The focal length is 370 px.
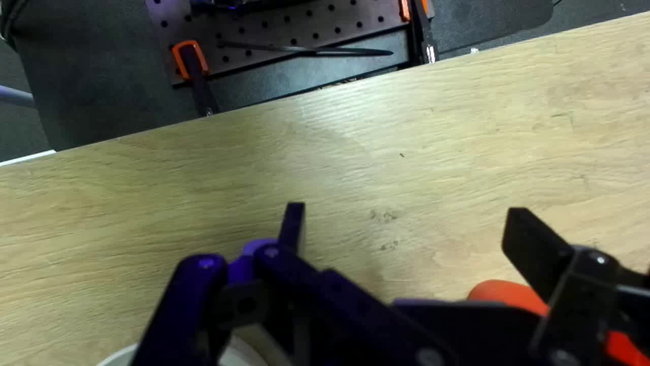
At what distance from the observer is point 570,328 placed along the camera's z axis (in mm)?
77

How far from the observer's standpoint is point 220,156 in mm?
308

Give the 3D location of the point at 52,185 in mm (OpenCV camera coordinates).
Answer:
(-218, 1, 295)

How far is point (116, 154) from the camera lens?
299 millimetres

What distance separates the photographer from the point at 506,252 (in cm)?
15.9

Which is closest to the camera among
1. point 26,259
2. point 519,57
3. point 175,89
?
point 26,259

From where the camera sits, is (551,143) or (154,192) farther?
(551,143)

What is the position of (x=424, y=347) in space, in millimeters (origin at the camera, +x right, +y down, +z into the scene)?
(18, 31, 70)

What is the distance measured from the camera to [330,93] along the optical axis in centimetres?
31.6

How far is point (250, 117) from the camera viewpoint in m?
0.31

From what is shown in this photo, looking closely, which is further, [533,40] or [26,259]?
[533,40]

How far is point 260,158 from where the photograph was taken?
1.023 feet

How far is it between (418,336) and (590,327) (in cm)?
3.8

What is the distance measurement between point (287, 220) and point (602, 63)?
0.36 m

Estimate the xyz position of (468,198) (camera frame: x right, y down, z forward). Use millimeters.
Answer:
(126, 13, 333)

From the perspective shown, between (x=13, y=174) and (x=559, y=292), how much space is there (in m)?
0.36

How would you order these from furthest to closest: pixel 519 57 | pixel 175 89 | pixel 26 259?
pixel 175 89
pixel 519 57
pixel 26 259

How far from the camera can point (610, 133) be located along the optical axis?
345 mm

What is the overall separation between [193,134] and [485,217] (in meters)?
0.26

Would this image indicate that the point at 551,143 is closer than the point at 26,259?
No

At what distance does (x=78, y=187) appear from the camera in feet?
0.97

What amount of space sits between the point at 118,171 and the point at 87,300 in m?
0.11
